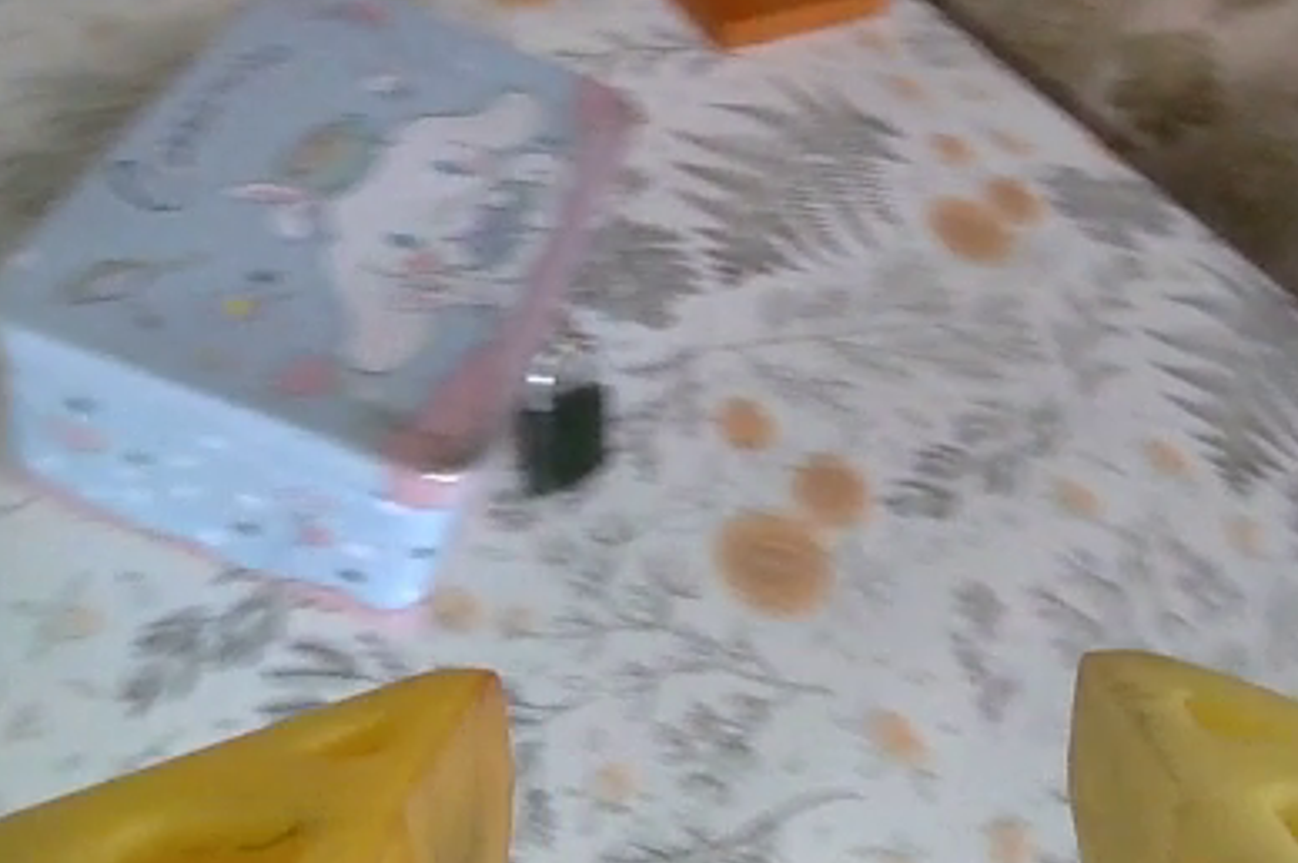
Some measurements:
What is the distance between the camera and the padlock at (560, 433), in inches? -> 16.3 in
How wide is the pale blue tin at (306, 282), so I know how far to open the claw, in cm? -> 12.7 cm
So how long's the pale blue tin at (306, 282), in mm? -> 184 mm
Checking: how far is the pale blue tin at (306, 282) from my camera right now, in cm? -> 34.5 cm
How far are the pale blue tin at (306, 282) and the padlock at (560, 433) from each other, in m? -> 0.101 m
